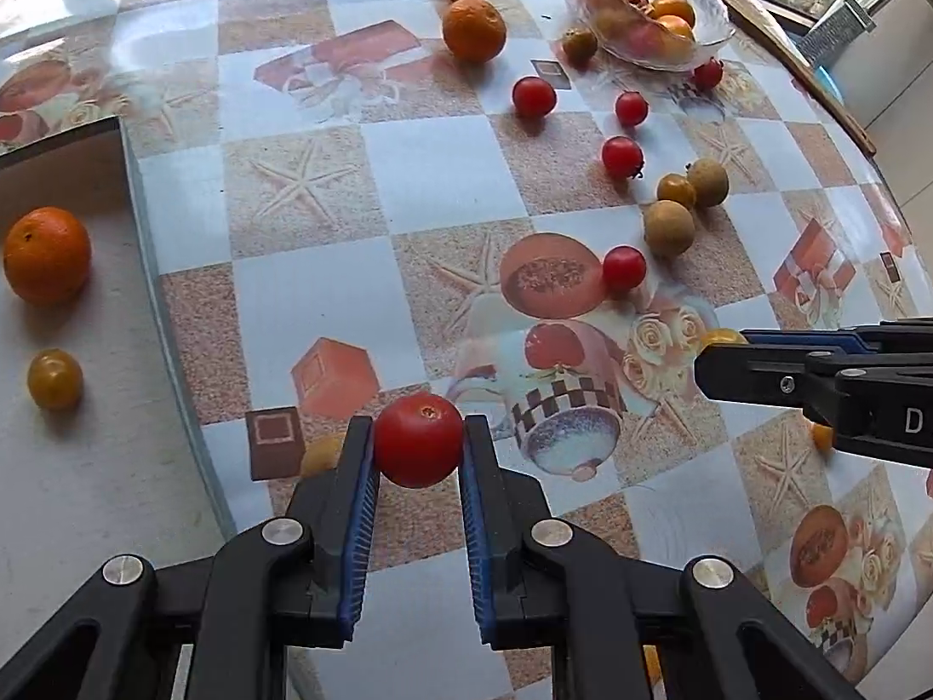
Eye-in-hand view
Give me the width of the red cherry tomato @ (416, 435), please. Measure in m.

0.019 m

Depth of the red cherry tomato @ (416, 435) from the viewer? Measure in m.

0.105 m

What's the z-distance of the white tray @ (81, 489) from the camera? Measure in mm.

151 mm

